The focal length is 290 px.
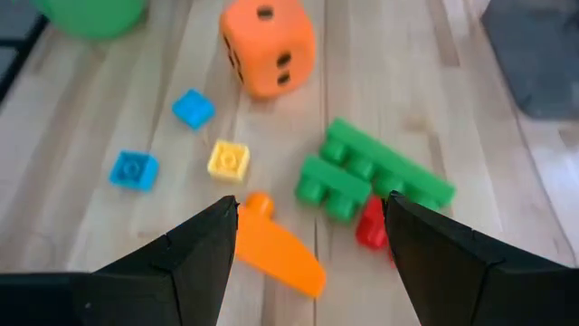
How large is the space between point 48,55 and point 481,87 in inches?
21.09

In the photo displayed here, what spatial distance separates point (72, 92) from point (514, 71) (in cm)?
51.3

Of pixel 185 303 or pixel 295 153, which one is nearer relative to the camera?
pixel 185 303

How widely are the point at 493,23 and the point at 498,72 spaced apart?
6.8 cm

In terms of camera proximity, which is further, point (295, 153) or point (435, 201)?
point (295, 153)

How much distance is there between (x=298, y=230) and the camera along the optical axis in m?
0.274

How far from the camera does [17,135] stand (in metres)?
0.320

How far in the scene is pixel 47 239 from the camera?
0.891 feet

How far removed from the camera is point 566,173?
0.969 feet

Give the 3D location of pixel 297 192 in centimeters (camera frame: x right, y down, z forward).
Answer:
(0.9, 2.9, 27.0)

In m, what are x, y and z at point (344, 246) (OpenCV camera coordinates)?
(0.051, 0.078, 0.267)

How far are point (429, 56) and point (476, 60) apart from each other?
0.189 feet

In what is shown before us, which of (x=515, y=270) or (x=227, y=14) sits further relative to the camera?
(x=227, y=14)

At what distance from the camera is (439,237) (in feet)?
0.239

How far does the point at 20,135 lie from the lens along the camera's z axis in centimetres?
32.0

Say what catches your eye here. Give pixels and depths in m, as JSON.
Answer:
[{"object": "cone", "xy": [276, 249], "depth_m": 0.236}, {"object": "bricks", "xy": [372, 172], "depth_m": 0.272}]

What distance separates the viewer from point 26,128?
1.063ft

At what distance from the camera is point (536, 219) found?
0.275 m
